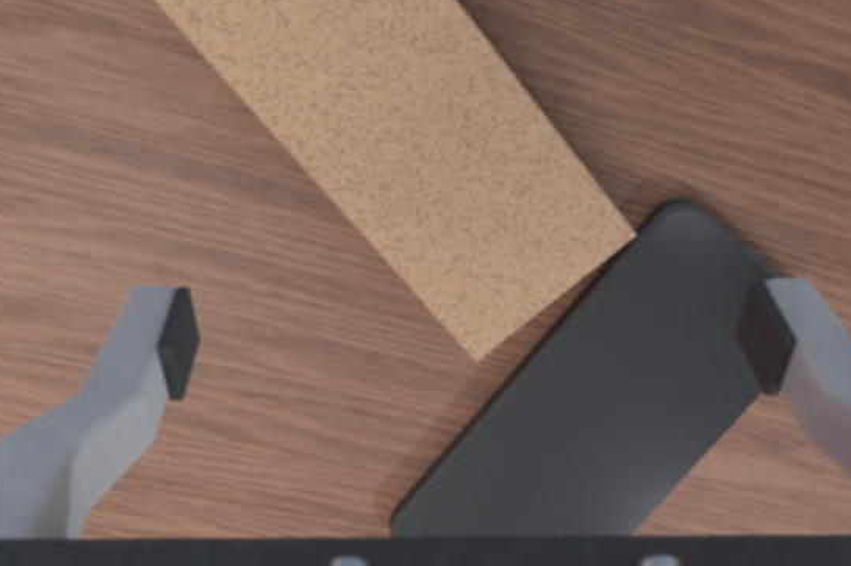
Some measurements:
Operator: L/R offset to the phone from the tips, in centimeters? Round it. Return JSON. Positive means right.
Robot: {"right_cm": 6}
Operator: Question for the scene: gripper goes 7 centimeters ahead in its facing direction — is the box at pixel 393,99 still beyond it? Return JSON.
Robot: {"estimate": true}
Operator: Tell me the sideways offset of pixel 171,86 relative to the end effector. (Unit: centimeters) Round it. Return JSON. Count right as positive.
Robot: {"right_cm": -8}
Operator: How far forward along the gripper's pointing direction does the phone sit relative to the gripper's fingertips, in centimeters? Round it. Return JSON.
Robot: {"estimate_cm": 9}
